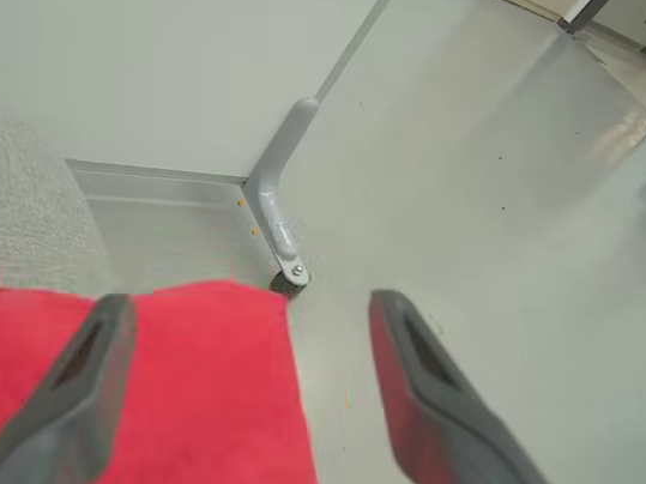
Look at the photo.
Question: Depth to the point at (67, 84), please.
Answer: About 695 mm.

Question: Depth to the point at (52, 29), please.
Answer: About 629 mm.

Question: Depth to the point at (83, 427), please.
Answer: About 75 mm.

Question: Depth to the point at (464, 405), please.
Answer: About 82 mm.

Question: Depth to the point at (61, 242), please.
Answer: About 286 mm.

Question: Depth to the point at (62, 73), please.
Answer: About 679 mm.

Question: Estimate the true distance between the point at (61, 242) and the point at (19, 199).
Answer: approx 34 mm

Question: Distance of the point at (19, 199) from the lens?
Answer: It's 289 mm away.

